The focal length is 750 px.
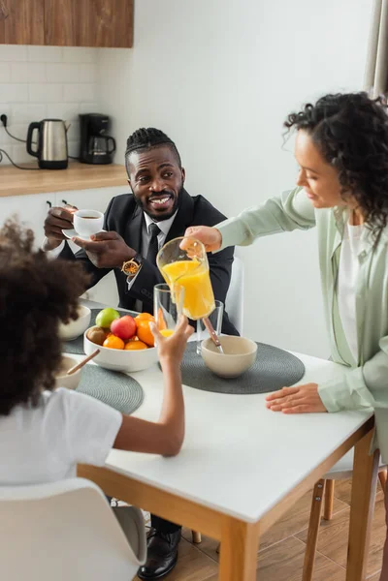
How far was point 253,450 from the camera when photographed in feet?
4.74

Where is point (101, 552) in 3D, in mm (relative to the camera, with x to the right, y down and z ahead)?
(-163, 462, 1328)

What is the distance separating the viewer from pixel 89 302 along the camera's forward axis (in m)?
2.28

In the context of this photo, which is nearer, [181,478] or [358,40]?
[181,478]

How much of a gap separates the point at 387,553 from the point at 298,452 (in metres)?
0.51

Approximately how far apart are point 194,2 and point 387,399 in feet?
8.11

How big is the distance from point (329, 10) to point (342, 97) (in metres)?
1.62

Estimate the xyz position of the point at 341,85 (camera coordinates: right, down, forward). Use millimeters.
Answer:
(604, -837, 3078)

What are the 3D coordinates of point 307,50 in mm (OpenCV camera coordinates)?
(473, -1004, 3154)

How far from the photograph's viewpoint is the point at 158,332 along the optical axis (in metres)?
1.57

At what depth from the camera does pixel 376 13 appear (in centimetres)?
273

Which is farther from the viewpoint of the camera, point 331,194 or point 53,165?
point 53,165

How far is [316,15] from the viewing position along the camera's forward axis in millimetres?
3098

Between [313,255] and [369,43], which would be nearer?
[369,43]

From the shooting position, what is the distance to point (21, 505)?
1169 mm

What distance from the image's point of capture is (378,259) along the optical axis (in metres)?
1.69

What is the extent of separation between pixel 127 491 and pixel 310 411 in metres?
0.45

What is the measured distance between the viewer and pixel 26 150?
12.7 ft

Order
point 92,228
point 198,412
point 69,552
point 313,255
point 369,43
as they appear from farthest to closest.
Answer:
point 313,255
point 369,43
point 92,228
point 198,412
point 69,552

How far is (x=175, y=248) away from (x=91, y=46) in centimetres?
225

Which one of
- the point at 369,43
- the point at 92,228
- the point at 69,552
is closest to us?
the point at 69,552

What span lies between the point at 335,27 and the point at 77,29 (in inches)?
51.3

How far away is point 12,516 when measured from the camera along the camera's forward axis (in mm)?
1179
